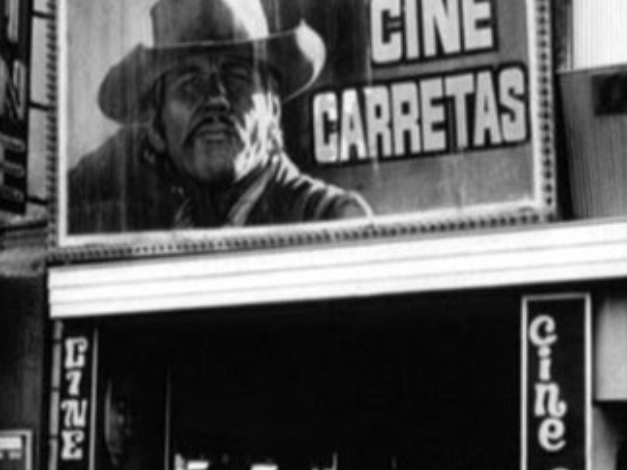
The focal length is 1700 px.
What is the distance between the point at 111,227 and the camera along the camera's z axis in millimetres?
16748

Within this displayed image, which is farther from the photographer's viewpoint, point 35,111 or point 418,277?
point 35,111

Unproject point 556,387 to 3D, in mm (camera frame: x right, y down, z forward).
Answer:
(2039, 1285, 14180)

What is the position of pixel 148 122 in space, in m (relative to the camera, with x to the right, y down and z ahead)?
(-1.61, -1.09, 16.65)

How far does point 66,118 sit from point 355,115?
3281mm

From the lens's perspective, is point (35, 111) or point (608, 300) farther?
point (35, 111)

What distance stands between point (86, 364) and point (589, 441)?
5.30m

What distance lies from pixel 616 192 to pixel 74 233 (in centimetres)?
561

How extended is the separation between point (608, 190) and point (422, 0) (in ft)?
7.99

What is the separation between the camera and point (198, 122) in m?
16.3

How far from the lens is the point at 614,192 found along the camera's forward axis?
46.7 ft

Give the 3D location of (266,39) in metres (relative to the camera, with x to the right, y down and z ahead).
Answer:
(-0.44, -1.82, 15.93)

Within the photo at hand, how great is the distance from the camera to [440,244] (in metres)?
14.8

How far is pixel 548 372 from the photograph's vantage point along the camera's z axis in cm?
1424

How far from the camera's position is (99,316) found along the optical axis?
1665 centimetres

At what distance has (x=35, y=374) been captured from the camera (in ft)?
56.0

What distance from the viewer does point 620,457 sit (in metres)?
14.1

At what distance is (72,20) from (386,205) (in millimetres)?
3986

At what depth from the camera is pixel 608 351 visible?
46.4ft

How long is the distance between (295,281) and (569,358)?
8.86 feet
